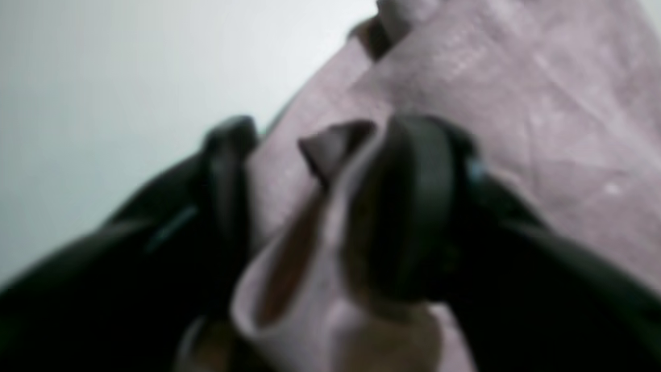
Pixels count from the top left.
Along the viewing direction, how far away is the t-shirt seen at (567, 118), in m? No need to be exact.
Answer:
0.13 metres
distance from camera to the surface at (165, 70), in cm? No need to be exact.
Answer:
12 centimetres
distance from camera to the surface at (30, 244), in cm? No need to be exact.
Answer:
11 centimetres
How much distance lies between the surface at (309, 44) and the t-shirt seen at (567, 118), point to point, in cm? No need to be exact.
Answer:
8 centimetres
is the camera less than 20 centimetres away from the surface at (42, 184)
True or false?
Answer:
True
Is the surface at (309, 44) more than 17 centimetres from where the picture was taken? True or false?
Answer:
False
